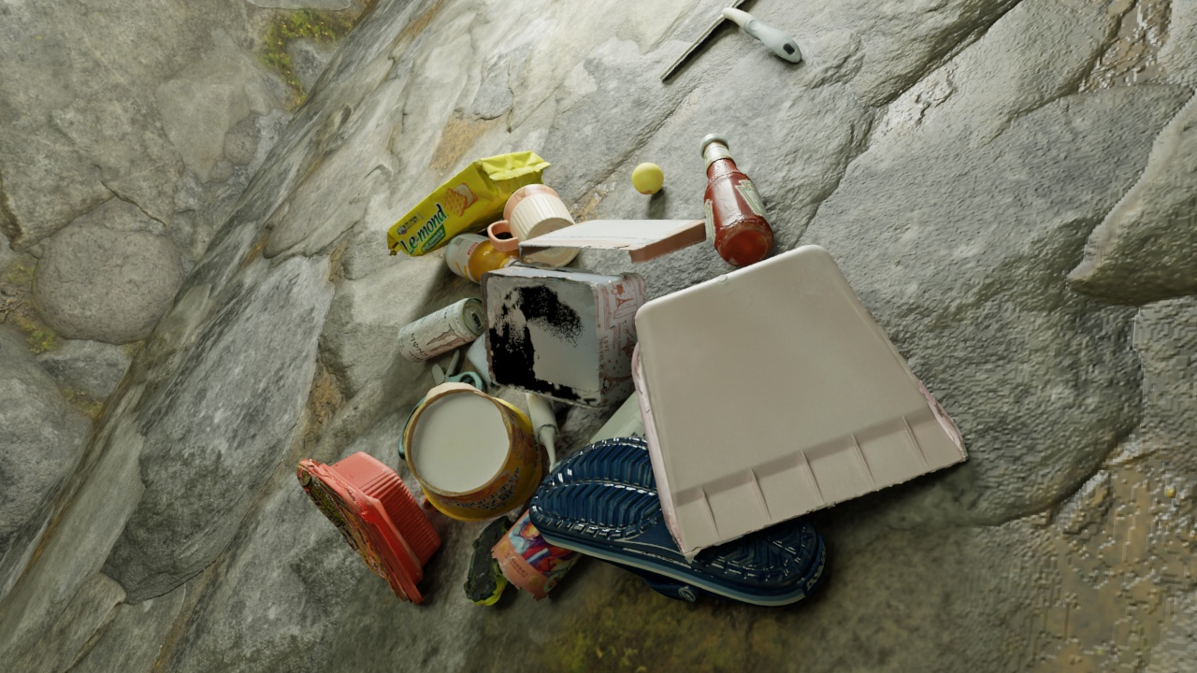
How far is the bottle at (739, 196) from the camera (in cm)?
93.5
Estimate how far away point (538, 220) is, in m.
1.112
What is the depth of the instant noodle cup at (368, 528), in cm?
97.6
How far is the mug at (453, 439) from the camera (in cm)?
102.5
